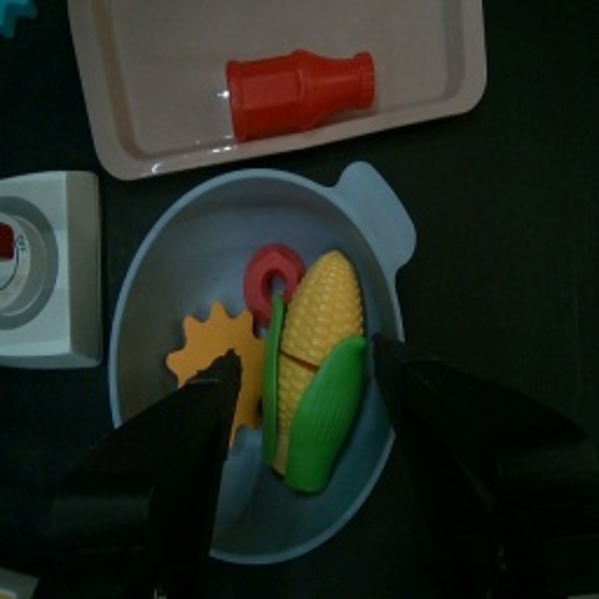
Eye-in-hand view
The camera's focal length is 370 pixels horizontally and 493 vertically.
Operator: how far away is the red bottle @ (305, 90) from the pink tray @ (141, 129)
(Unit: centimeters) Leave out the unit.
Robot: 9.6
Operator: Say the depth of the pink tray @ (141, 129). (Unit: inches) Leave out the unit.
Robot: 8.2
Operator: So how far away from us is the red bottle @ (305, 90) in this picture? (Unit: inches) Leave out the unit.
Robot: 7.6
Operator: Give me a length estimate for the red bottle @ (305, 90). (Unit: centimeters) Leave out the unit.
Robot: 7.9
